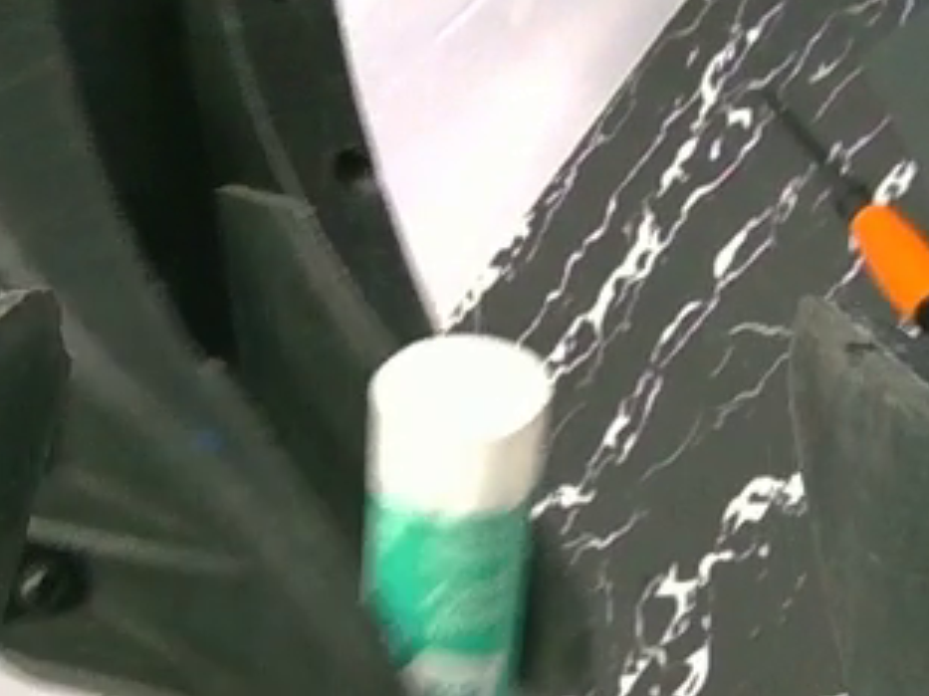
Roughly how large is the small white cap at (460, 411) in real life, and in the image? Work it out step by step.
Real size ≈ 2.1 cm
Endpoints: (460, 336), (460, 512)
Size in the image = 512 - 336 = 176 px
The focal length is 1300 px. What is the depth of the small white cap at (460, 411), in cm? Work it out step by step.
Depth = focal length * real size / size in the image = 1300 * 2.1 / 176 = 15.5 cm
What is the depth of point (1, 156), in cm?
16.6
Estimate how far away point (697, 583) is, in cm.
54.9
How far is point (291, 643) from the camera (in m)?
0.158
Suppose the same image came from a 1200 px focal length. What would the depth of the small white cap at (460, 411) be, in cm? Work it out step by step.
Depth = focal length * real size / size in the image = 1200 * 2.1 / 176 = 14.3 cm
